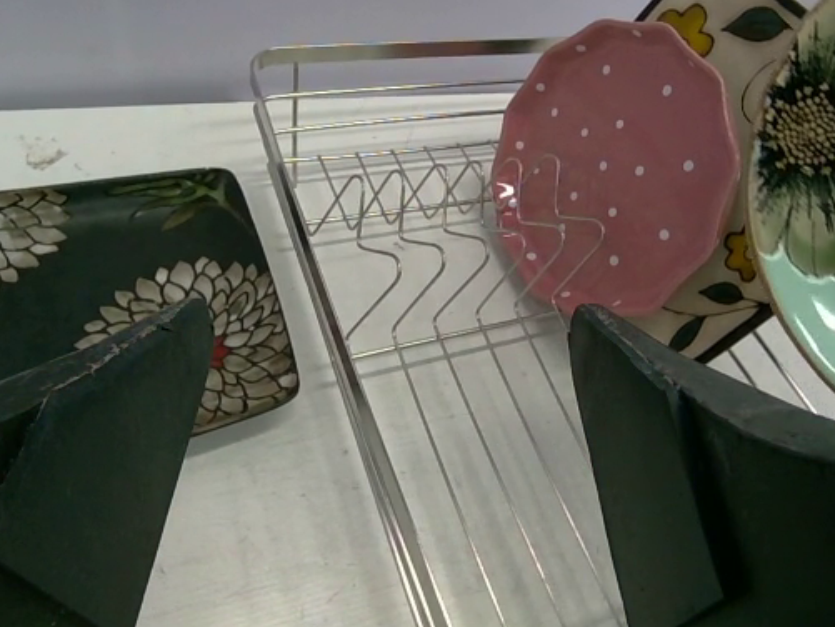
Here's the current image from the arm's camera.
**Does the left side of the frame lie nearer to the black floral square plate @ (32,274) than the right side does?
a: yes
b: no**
a

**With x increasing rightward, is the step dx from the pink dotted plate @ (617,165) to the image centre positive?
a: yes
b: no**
b

